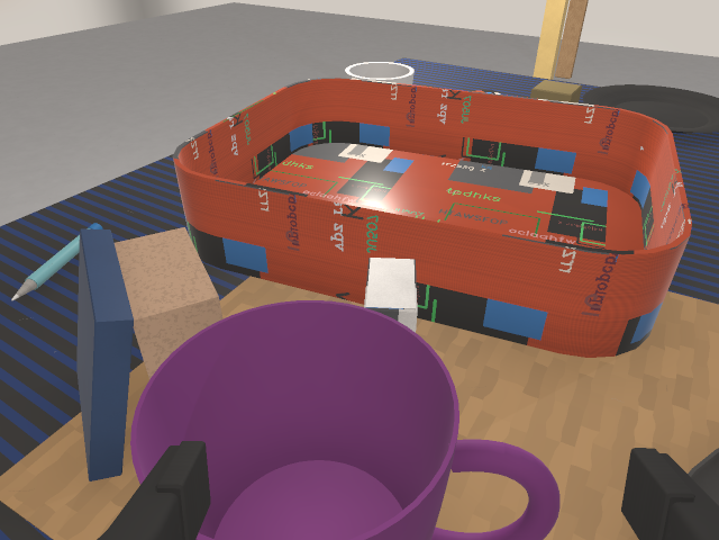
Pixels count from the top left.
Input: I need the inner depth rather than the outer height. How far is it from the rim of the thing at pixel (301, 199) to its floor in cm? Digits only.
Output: 6.9
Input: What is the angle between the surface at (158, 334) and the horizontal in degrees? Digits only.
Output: 90
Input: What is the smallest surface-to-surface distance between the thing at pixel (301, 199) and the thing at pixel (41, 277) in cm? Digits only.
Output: 7.3
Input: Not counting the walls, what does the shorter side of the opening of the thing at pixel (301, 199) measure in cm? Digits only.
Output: 25.1
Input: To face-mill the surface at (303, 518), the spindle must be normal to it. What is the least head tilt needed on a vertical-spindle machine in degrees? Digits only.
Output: 0
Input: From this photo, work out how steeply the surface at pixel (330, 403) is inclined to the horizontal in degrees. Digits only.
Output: 84
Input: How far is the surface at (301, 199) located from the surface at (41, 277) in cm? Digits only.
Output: 19.6
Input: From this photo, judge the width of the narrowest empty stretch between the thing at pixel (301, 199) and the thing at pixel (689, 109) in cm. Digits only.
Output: 15.2
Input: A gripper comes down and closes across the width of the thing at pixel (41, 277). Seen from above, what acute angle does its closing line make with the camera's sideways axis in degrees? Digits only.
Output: 11
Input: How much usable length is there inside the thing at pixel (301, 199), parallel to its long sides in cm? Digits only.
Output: 33.5
